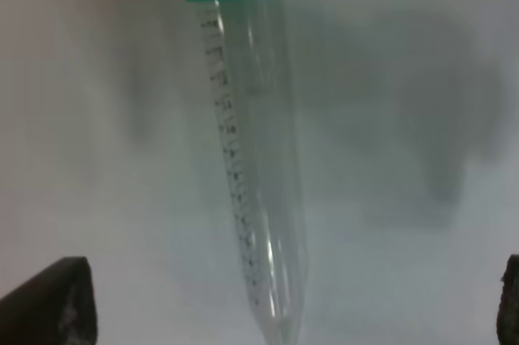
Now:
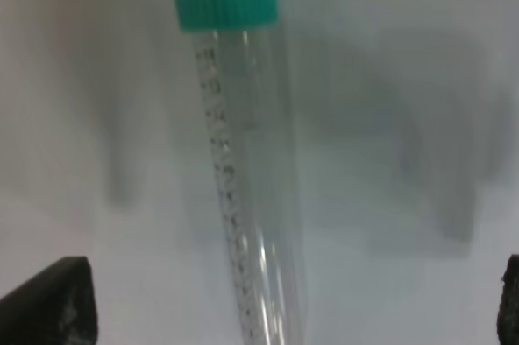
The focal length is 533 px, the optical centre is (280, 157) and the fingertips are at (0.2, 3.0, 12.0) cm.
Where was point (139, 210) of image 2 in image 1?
[148, 168]
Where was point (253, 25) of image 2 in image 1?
out of view
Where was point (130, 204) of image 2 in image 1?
[139, 160]
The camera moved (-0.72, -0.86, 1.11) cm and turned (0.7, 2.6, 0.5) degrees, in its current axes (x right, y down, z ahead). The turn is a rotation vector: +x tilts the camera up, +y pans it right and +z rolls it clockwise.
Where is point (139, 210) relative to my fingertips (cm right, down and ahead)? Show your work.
Same point in image 1: (148, 168)
Lens distortion: small
Without the rotation = (148, 168) rotated by (-0.7, -2.6, -0.5) degrees = (122, 176)
Parallax in y = 176 − 210 = -34 px
Pixels from centre = 176 − 157 = 19 px
Depth = (focal length × move down − pixels from centre × move ahead) / parallax = (533 × (-0.86) − 19 × 1.11) / (-34) = (-458.38 − 21.09) / (-34) = -479.47 / (-34) = 14.1 cm
Right of the camera = (x − centre x) × depth / focal length = (139 − 280) × 14.1 / 533 = -3.7 cm
Down from the camera = (y − centre y) × depth / focal length = (210 − 157) × 14.1 / 533 = 1.4 cm
From the fingertips = (right, down, depth) − fingertips = (-3.7, 1.4, 14.1) − (0.2, 3.0, 12.0) = (-3.9, -1.6, 2.1) cm
Between the fingers? no
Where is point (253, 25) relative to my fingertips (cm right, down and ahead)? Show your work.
Same point in image 1: out of view, so can't triangulate
Depth ≈ 12.0 cm
Right of the camera = (x − centre x) × depth / focal length = (253 − 280) × 12.0 / 533 = -0.6 cm
Down from the camera = (y − centre y) × depth / focal length = (25 − 157) × 12.0 / 533 = -3.0 cm
From the fingertips = (right, down, depth) − fingertips = (-0.6, -3.0, 12.0) − (0.2, 3.0, 12.0) = (-0.8, -6.0, 0.0) cm
Between the fingers? no
